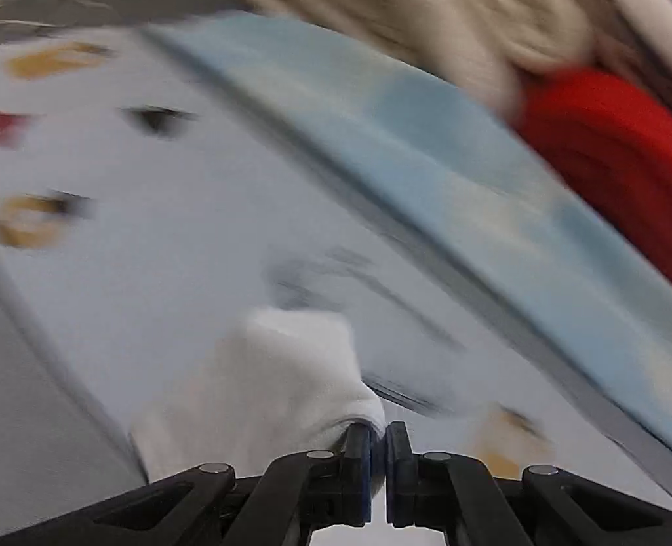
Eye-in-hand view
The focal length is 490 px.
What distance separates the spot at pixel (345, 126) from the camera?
Somewhere near 22.9 inches.

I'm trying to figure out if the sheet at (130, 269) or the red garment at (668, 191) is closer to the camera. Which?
The nearer one is the sheet.

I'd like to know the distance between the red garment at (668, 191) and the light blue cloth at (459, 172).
Roughly 11.5 inches in a straight line.

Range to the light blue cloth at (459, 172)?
Looks like 23.6 inches.

